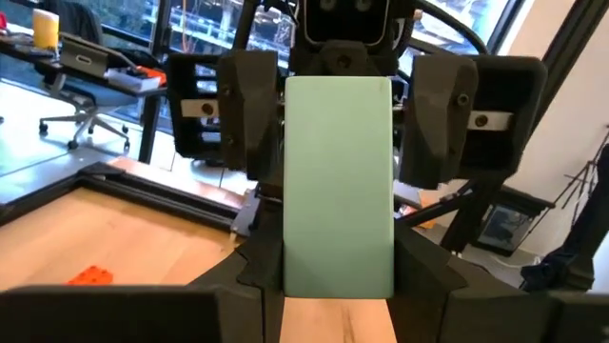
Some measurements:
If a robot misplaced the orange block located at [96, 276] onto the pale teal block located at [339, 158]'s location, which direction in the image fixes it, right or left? left
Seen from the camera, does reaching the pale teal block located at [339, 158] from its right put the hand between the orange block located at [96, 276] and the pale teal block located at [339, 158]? no
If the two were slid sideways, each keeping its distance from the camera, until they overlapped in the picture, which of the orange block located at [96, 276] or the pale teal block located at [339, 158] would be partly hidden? the orange block
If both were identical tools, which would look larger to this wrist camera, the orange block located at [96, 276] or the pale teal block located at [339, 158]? the pale teal block
